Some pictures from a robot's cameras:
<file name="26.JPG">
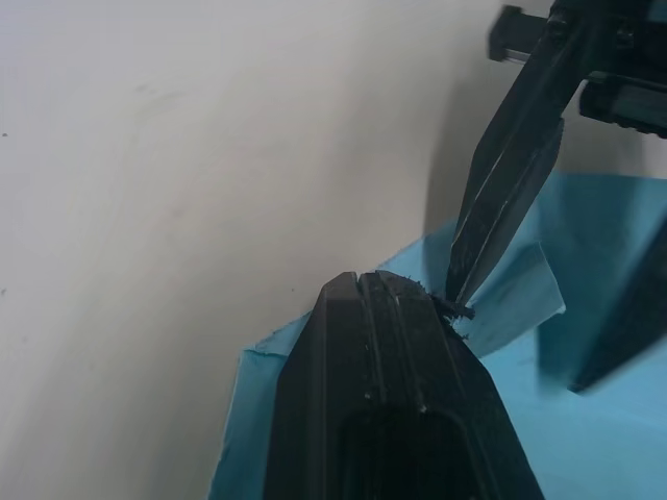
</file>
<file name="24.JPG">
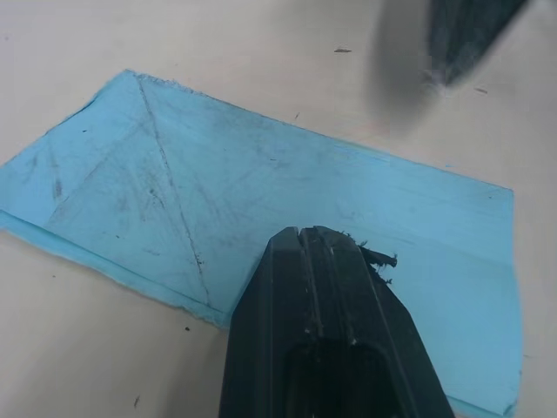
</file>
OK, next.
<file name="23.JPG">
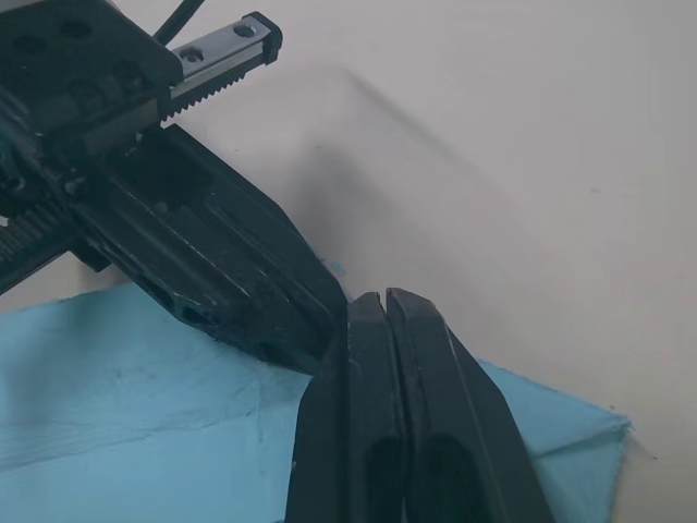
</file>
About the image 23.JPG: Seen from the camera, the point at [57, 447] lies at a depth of 99 mm.
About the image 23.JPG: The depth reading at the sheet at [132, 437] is 97 mm.
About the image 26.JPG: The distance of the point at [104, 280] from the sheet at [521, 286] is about 112 mm.
